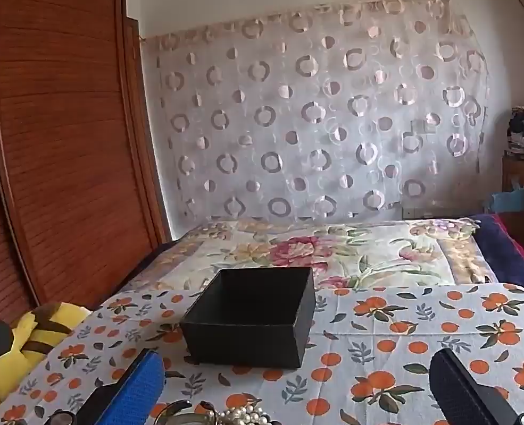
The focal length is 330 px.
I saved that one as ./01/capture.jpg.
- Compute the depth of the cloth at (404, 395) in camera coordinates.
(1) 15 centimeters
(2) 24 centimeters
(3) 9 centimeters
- (2)
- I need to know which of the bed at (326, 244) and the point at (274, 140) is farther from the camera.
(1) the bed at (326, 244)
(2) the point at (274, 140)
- (2)
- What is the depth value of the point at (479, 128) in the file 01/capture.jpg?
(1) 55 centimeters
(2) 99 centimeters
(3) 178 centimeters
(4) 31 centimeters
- (3)
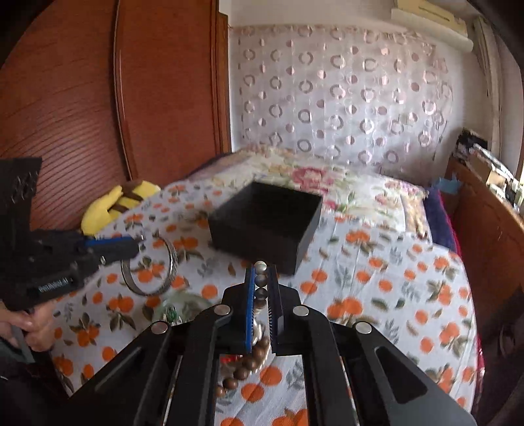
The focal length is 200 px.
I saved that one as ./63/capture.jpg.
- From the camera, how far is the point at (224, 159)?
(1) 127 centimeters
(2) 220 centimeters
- (1)
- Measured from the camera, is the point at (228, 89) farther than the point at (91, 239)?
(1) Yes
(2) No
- (1)
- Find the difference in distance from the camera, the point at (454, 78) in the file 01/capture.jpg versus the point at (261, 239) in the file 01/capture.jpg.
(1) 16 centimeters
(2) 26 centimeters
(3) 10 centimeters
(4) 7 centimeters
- (2)
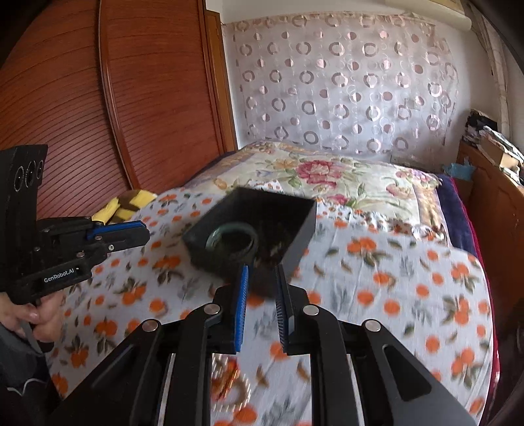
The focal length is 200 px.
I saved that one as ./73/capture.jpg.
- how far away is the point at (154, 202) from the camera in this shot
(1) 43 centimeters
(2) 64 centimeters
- (1)
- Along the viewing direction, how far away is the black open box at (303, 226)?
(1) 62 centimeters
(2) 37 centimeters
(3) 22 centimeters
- (3)
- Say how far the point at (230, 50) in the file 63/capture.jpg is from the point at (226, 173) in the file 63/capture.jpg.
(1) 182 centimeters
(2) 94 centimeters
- (1)
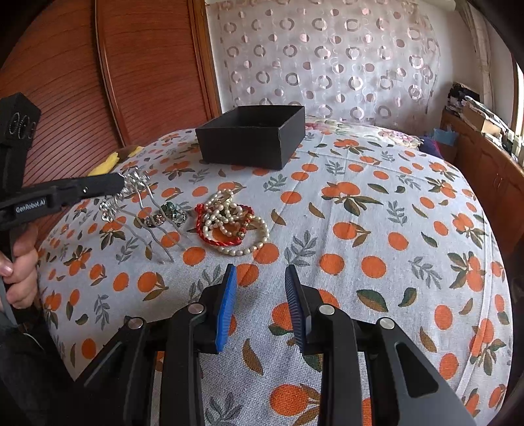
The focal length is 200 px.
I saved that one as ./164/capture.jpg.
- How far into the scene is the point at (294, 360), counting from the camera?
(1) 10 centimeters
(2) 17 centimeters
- (1)
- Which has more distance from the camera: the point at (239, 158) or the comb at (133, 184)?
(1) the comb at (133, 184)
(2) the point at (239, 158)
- (2)
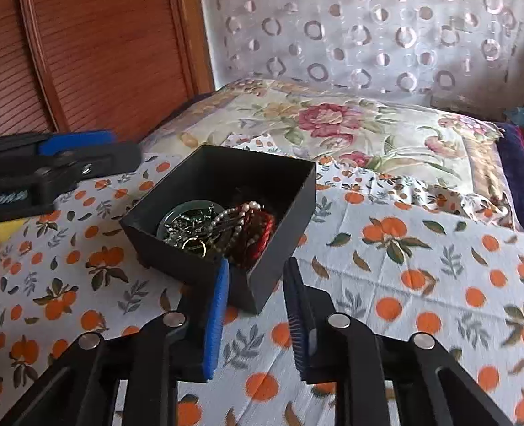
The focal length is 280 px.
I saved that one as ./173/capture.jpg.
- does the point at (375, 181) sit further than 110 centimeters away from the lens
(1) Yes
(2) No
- (2)
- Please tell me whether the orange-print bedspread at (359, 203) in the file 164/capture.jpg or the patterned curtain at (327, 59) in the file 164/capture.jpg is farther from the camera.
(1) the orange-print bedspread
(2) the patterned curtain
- (2)
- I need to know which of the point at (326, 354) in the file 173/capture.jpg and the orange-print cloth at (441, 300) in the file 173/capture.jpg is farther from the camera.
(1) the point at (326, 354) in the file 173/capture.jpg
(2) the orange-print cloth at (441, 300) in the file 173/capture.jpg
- (2)
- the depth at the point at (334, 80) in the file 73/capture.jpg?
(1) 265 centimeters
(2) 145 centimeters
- (2)
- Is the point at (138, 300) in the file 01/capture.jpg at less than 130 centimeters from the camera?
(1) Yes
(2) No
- (1)
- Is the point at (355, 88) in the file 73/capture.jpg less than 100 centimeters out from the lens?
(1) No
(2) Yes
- (1)
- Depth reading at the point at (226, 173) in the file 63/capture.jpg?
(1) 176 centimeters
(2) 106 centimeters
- (2)
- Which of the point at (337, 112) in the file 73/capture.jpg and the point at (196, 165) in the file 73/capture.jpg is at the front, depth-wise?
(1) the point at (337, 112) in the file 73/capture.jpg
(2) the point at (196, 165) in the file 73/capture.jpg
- (2)
